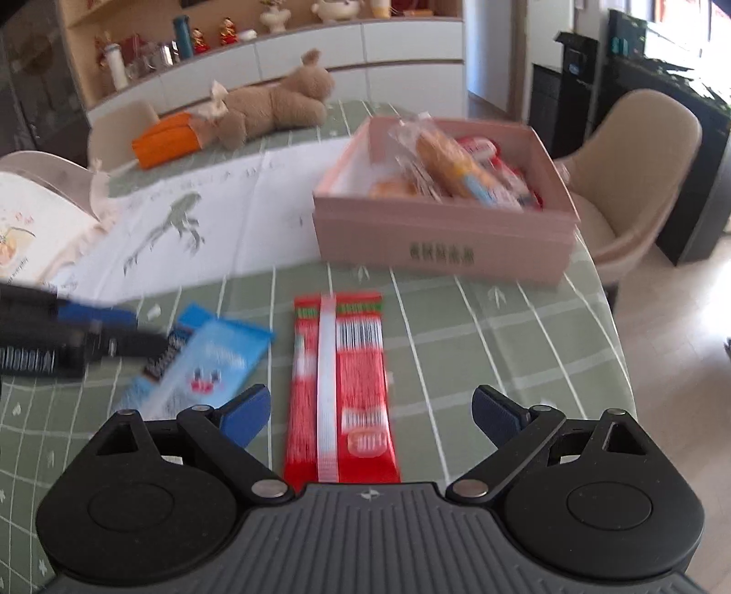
Tell me how far into the scene the surface at [169, 400] sits, measured from the camera. Report lengths in centimeters. -> About 19.4 cm.
red packet visible? -> Yes.
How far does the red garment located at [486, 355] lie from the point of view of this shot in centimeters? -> I can't spot any red garment.
